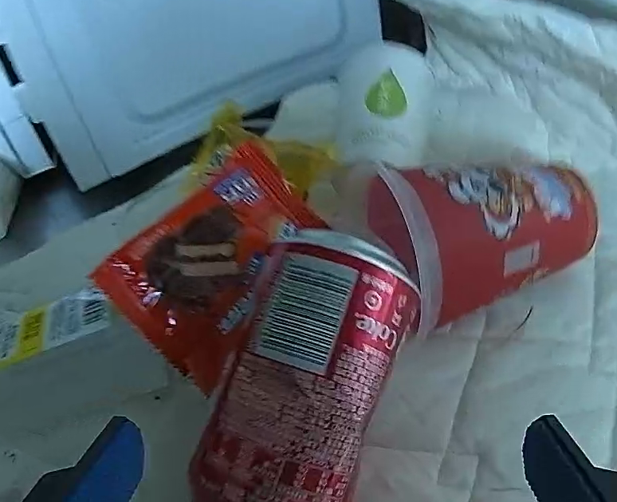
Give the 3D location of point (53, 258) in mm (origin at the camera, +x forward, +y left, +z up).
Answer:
(327, 189, -3)

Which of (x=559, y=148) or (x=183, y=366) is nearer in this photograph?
(x=183, y=366)

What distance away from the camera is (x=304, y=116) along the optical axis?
0.365 metres

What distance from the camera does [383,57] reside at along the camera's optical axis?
283 millimetres

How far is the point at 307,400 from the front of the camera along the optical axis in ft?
0.492

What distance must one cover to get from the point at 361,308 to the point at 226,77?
271 mm

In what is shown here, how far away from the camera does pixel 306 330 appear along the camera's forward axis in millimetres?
158

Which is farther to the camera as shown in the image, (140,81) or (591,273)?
(140,81)

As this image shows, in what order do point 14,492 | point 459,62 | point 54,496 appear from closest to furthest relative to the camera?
point 54,496, point 14,492, point 459,62

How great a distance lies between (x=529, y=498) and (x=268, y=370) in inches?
4.90

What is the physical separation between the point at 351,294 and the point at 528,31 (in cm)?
21.0

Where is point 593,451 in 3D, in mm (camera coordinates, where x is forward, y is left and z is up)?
(178, -127, -87)

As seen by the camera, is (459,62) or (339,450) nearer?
(339,450)

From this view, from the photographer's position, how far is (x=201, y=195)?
0.741 ft

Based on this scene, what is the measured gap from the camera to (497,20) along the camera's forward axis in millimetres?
269

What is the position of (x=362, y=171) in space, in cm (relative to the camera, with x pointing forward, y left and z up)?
(25.6, -2.8, 4.2)

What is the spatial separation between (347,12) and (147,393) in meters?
0.329

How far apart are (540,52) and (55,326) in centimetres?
31.5

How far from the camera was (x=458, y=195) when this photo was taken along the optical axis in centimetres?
19.6

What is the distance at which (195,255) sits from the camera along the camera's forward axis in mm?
214

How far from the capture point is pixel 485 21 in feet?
0.905

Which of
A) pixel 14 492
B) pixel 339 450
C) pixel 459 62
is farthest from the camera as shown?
pixel 459 62

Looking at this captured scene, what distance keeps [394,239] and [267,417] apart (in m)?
0.081
